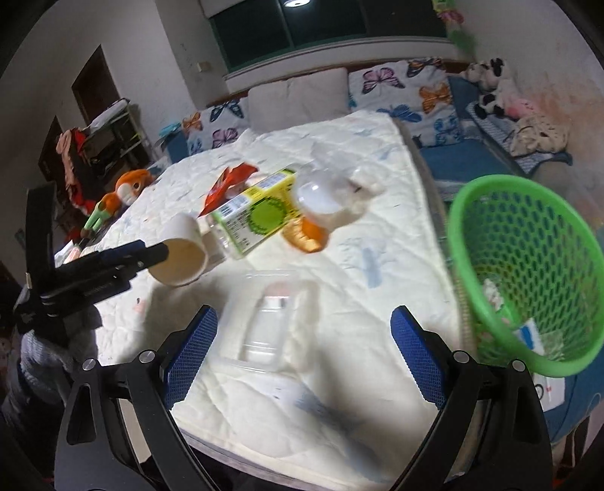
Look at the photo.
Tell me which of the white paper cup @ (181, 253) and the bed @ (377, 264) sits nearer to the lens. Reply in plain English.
Comparing the white paper cup @ (181, 253) with the bed @ (377, 264), the nearer to the camera is the bed.
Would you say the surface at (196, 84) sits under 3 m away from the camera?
yes
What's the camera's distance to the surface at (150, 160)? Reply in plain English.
Measured from the camera, the surface at (150, 160) is 1.747 m away.
